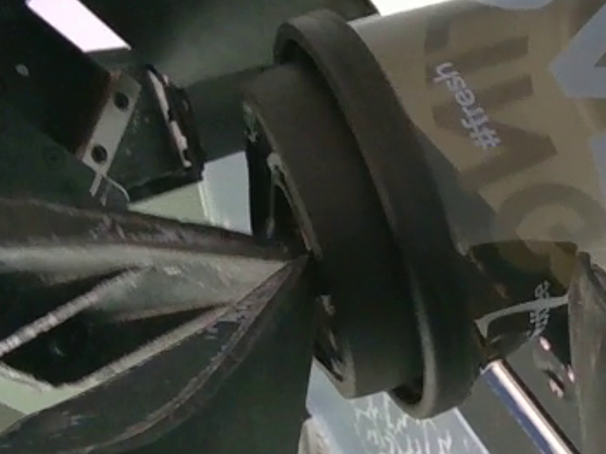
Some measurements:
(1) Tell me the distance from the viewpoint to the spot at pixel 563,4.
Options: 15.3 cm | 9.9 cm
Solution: 15.3 cm
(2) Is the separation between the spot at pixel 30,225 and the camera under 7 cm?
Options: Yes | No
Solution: No
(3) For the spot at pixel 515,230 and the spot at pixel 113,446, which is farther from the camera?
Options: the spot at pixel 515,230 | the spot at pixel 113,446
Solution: the spot at pixel 515,230
